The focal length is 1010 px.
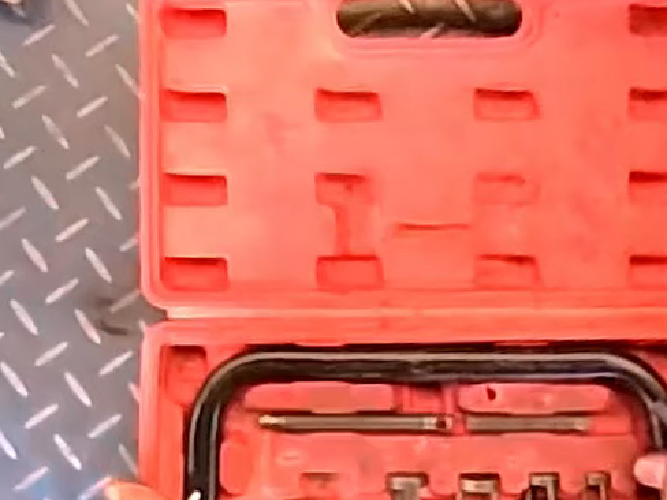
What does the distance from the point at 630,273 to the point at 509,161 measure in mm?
99

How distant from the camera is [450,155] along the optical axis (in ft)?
2.000

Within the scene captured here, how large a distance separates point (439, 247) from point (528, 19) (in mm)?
145

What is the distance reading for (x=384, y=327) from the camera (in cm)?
59.6

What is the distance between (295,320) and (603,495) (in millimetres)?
208

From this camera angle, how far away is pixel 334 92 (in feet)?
1.979

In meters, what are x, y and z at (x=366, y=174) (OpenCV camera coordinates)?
(0.020, -0.046, 0.610)

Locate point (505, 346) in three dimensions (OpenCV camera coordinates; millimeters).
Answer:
(101, 57, 602)

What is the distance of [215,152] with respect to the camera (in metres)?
0.601

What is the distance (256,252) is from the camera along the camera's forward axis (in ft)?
1.985

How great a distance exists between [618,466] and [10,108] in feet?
1.407

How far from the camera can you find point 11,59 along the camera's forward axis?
0.622m

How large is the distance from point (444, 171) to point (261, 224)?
0.114 m

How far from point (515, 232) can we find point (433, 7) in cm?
15.0

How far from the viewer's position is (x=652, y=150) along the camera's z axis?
0.615 m

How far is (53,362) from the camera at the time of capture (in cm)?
62.0

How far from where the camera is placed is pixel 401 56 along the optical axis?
1.980 ft

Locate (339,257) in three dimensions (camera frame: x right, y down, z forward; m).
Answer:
(0.003, 0.005, 0.610)
